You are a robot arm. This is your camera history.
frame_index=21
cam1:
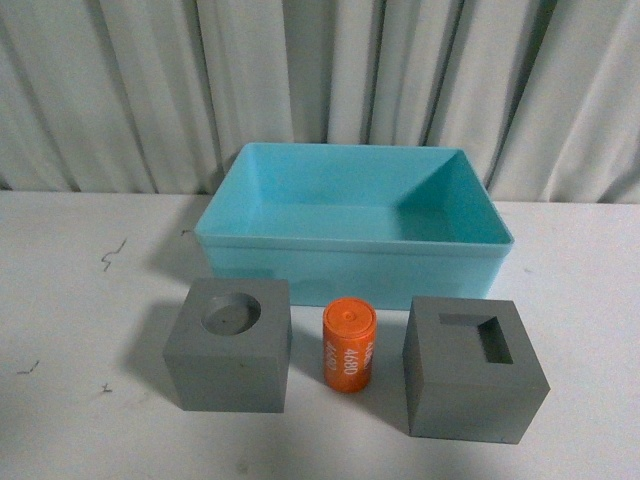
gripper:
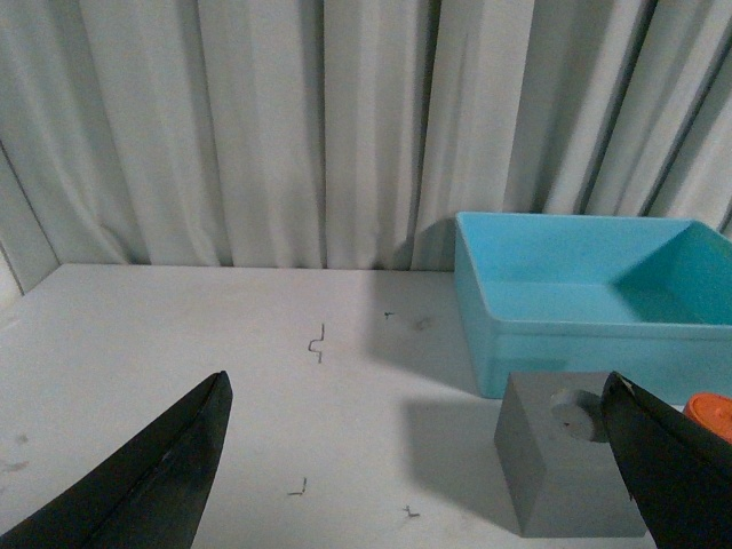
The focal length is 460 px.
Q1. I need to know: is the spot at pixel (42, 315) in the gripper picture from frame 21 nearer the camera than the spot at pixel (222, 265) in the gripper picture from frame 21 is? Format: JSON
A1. {"result": true}

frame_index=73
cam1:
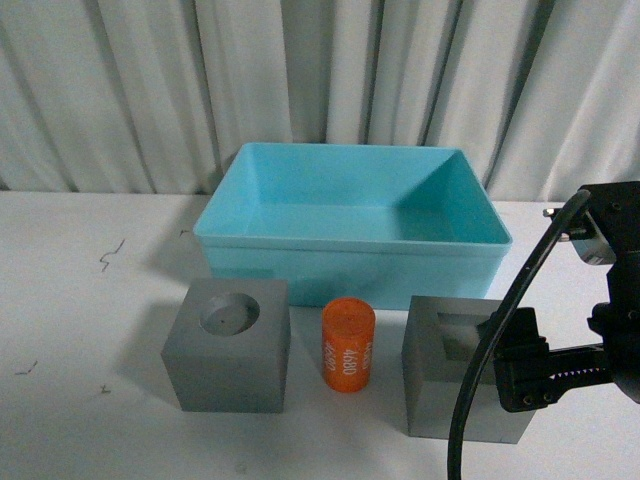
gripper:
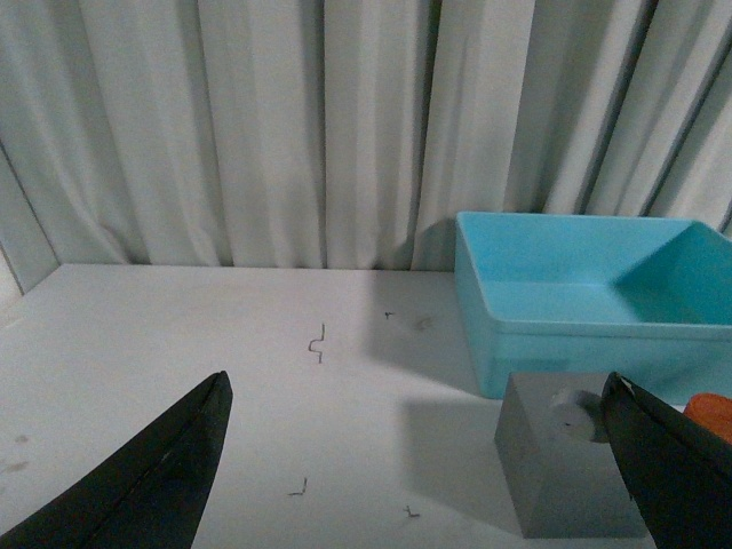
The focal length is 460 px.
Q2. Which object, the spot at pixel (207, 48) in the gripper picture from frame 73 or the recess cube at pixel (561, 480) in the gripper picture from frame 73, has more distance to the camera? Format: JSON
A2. {"result": "spot at pixel (207, 48) in the gripper picture from frame 73"}

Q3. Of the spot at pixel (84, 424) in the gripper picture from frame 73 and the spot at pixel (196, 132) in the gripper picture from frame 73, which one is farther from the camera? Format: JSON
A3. {"result": "spot at pixel (196, 132) in the gripper picture from frame 73"}

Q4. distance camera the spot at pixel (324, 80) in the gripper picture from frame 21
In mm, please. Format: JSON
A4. {"result_mm": 529}

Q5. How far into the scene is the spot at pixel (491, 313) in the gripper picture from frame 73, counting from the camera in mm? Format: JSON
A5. {"result_mm": 398}

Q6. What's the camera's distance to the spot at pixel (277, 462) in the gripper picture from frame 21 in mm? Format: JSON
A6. {"result_mm": 388}

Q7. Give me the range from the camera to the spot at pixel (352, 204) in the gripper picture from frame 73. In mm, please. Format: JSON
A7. {"result_mm": 595}

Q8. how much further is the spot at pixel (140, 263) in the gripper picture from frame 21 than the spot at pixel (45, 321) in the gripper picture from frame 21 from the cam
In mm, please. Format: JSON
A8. {"result_mm": 128}

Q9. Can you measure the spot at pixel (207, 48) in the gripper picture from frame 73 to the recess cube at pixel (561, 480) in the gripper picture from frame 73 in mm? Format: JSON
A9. {"result_mm": 531}

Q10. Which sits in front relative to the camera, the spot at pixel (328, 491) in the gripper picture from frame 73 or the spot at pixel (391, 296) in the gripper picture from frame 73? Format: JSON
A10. {"result": "spot at pixel (328, 491) in the gripper picture from frame 73"}

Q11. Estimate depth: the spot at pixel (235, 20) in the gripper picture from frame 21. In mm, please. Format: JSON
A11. {"result_mm": 480}

